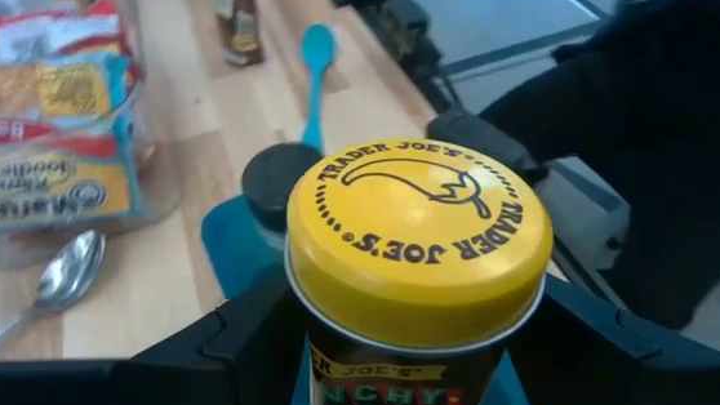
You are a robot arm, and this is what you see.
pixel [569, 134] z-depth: 751 millimetres
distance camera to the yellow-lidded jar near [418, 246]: 65 millimetres
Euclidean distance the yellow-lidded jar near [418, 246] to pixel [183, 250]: 282 millimetres
